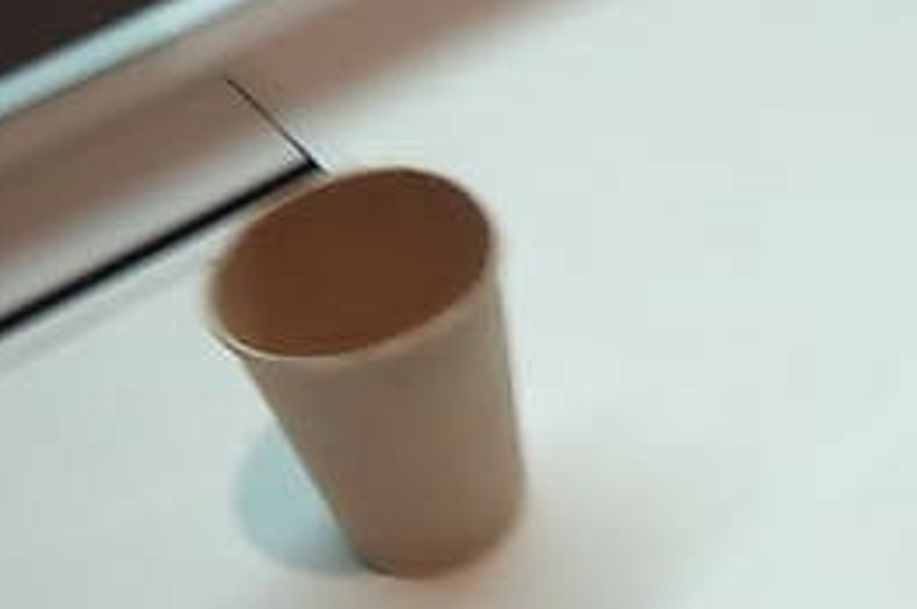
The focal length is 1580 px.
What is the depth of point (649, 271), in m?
0.504
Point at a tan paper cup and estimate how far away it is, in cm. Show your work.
Pixel: (351, 302)
Endpoints: (299, 194), (509, 520)
Size in the image = √((509 − 299)² + (520 − 194)²) = 388 px
True size ≈ 10.3 cm
Depth = focal length × true size / size in the image = 1580 × 10.3 / 388 = 41.9 cm
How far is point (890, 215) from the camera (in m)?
0.504
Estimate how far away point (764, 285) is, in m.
0.490
